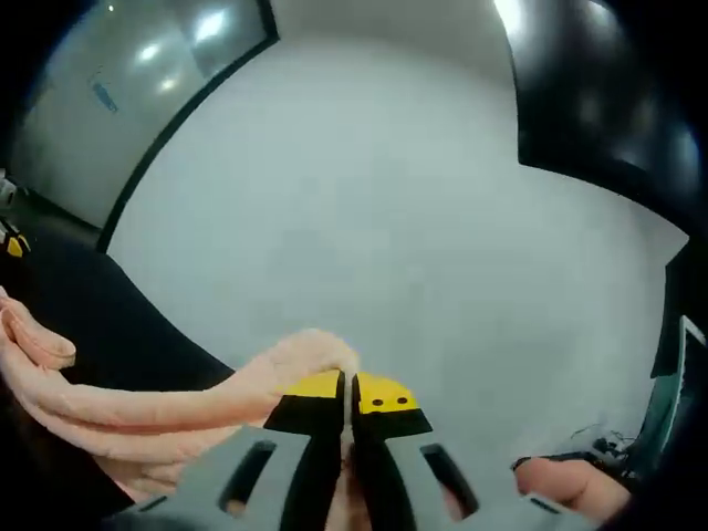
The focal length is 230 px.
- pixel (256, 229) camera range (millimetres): 638
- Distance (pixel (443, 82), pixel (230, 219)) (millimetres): 1079
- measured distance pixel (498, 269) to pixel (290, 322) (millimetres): 619
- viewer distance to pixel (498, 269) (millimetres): 611
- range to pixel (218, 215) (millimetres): 648
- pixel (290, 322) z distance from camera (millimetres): 588
